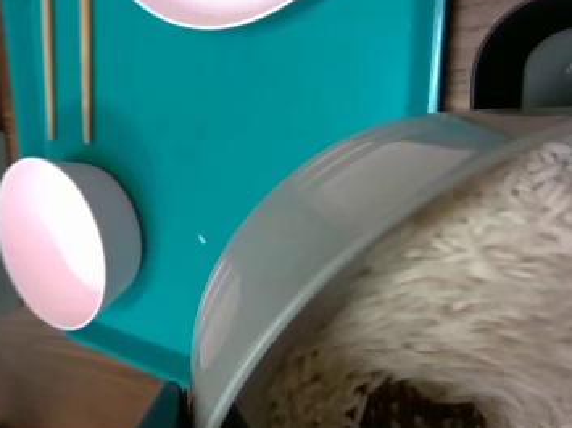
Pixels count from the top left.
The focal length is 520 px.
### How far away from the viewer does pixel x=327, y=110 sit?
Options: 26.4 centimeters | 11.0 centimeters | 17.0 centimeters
26.4 centimeters

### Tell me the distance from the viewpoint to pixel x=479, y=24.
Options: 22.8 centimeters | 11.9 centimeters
22.8 centimeters

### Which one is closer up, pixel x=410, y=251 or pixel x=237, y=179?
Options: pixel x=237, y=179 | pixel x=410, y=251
pixel x=410, y=251

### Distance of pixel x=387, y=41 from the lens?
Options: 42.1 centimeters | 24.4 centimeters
24.4 centimeters

